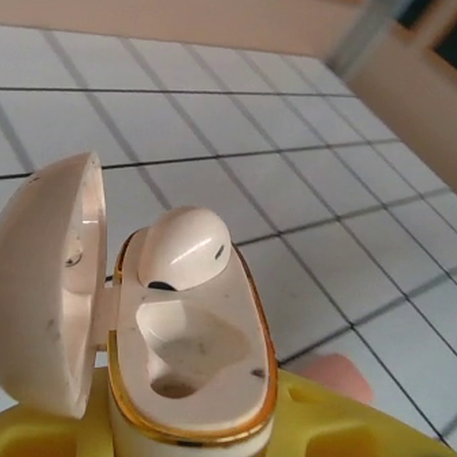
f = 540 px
(1) To bring the earbud @ (189, 244) toward the lid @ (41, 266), should the gripper drag it leftward in the image?
Options: no | yes
Solution: yes
(2) If the image were flipped so that left becomes right, which side of the lid would the earbud @ (189, 244) be on, right or left?
Options: right | left
Solution: left
